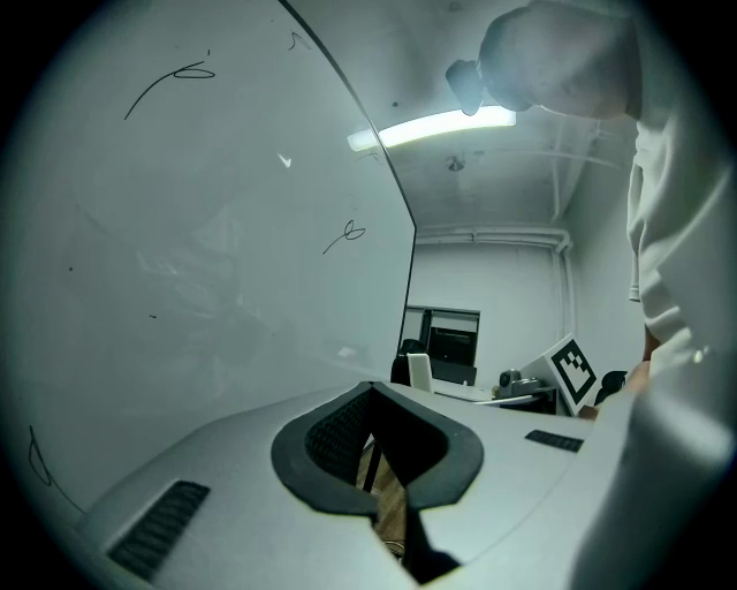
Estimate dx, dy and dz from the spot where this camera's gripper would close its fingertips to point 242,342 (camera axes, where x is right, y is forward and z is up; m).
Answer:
(-0.140, 0.044, 0.003)

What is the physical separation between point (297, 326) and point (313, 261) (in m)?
0.095

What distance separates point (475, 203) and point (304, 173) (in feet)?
8.671

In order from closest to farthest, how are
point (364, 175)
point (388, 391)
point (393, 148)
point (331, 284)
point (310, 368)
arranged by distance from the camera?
point (388, 391) < point (310, 368) < point (331, 284) < point (364, 175) < point (393, 148)

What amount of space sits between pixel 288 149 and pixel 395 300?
482 millimetres

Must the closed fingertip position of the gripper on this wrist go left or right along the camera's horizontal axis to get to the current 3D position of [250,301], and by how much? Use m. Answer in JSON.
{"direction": "left", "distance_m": 0.133}

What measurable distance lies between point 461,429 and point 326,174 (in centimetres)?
32.8

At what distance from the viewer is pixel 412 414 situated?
0.223ft

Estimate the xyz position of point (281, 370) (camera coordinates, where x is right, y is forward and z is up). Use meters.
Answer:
(-0.113, 0.199, -0.098)

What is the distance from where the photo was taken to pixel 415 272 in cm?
279.5

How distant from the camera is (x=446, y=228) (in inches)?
95.80

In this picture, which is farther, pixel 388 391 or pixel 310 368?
pixel 310 368

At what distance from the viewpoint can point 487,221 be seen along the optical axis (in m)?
2.215

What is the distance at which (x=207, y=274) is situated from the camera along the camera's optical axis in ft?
0.400

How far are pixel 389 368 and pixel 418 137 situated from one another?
1.800m

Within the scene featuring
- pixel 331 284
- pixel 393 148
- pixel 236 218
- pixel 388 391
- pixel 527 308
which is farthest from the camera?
pixel 527 308

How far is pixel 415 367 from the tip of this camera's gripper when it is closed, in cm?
4.7

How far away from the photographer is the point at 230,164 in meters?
0.121

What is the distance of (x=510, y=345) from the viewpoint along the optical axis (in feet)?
6.183

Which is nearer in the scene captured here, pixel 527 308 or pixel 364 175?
pixel 364 175

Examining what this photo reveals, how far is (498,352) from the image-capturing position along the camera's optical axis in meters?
1.938

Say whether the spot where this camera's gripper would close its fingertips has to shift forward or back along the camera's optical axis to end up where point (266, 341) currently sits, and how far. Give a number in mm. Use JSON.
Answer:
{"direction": "forward", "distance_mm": 71}

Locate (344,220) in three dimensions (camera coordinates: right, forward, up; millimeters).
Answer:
(-44, 298, 133)

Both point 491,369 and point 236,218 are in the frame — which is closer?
point 236,218

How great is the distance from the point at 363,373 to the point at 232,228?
38.8 cm

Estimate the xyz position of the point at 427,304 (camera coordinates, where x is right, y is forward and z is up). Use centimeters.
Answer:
(89.3, 257.6, -16.1)

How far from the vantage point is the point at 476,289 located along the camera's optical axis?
2.296 meters
